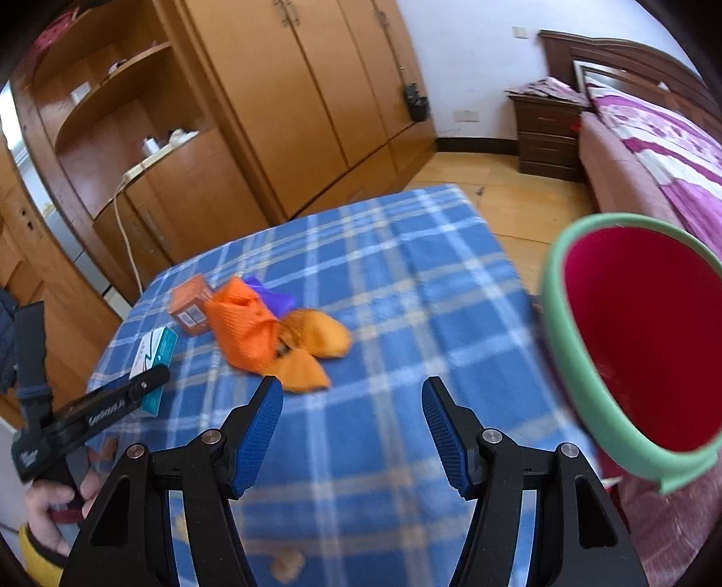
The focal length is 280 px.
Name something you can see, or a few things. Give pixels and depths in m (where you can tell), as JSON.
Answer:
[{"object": "net", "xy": [248, 329]}, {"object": "purple scrap", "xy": [270, 294], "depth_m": 0.258}, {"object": "orange box", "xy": [192, 305], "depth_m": 0.260}]

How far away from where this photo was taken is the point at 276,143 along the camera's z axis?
76.4 centimetres

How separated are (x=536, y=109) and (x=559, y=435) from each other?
1731 mm

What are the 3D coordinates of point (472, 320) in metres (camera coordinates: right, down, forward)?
(0.087, 0.008, 0.194)

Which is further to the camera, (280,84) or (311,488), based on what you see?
(280,84)

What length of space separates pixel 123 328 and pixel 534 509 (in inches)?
22.03

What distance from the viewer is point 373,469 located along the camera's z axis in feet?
0.477

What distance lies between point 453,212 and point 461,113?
75.56 inches

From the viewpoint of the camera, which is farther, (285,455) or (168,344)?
(168,344)

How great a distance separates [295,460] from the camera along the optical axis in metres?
0.162

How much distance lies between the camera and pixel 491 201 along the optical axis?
1259 mm

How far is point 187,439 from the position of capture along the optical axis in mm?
192

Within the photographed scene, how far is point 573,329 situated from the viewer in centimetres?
13.0

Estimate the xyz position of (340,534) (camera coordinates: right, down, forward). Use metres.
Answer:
(-0.008, 0.129, 0.122)

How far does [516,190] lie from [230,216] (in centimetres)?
143.4

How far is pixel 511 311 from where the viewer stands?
0.613 feet

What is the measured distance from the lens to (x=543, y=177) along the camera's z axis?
1294 millimetres

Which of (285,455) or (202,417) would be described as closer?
(285,455)
